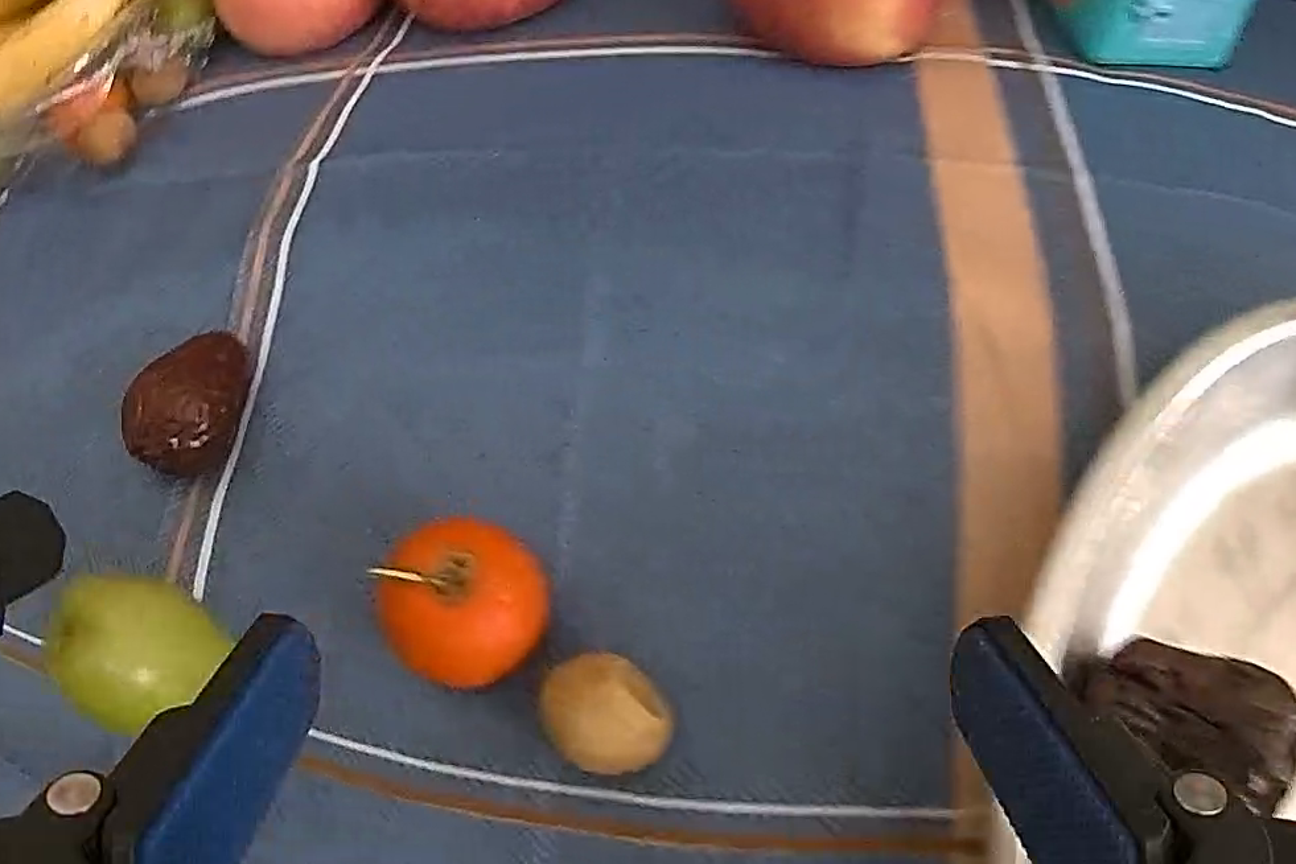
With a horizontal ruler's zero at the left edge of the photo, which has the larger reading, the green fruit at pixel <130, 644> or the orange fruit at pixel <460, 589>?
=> the orange fruit
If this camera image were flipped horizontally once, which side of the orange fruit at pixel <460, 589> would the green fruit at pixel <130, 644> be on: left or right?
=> right
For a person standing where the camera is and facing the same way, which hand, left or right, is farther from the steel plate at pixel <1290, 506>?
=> left
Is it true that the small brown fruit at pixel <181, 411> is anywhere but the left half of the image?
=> no
